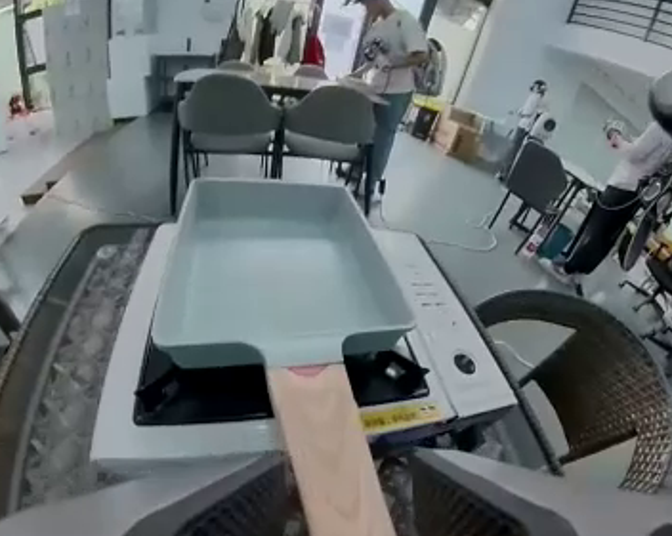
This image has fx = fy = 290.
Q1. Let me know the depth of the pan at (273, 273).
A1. 0.248 m

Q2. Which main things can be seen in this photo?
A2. A pan, a portable stove, tables, chairs, people, hanging clothes and cardboard boxes are in view.

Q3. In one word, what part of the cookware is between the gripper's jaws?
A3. Handle

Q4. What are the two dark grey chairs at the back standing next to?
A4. A table

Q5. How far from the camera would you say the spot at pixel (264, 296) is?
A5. 0.226 m

